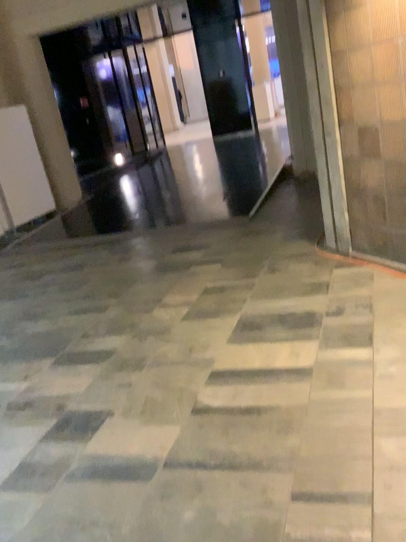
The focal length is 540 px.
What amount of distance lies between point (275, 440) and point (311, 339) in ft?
3.20

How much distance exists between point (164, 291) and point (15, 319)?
1.30m

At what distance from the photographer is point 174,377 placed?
3.12m

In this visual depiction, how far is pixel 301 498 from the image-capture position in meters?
2.00

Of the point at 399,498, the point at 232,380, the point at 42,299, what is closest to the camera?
the point at 399,498

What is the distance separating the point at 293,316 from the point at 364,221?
3.66 ft

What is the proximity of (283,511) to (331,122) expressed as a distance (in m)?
3.02

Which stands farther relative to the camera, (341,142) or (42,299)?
(42,299)

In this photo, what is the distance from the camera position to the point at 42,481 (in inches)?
96.2

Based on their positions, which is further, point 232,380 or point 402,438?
point 232,380

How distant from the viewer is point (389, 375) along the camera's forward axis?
267 centimetres

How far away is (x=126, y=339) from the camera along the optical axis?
378 cm

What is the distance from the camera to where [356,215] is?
4223 mm

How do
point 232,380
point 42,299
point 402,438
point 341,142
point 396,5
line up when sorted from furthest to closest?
1. point 42,299
2. point 341,142
3. point 396,5
4. point 232,380
5. point 402,438

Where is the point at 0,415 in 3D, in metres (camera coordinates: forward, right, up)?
(3.13, -1.17, -0.84)

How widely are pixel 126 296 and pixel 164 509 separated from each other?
2.68 m

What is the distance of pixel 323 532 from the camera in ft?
6.05

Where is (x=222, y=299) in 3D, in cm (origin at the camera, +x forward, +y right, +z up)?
(414, 15, -22)

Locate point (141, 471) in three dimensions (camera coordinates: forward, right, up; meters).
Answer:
(2.37, -0.27, -0.88)

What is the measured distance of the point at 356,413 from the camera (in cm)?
244

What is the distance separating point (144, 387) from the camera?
307 cm

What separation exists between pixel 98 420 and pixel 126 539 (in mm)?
901
